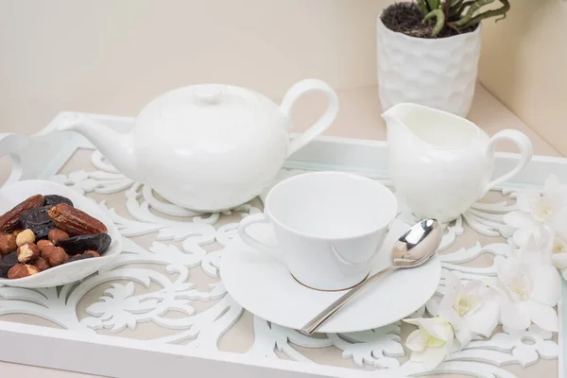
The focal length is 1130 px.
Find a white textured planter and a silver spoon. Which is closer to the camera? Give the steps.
White textured planter: at (427, 70), depth ≈ 102.7 cm
Silver spoon: at (402, 259), depth ≈ 82.7 cm
Compare the depths: 82.7 < 102.7
Answer: silver spoon
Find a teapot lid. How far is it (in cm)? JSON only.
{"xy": [203, 107], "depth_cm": 90.3}
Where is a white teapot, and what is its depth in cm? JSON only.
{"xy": [207, 142], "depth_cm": 88.4}
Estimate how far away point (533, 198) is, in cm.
87.4
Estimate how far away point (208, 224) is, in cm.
91.4
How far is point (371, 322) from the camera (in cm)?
77.2
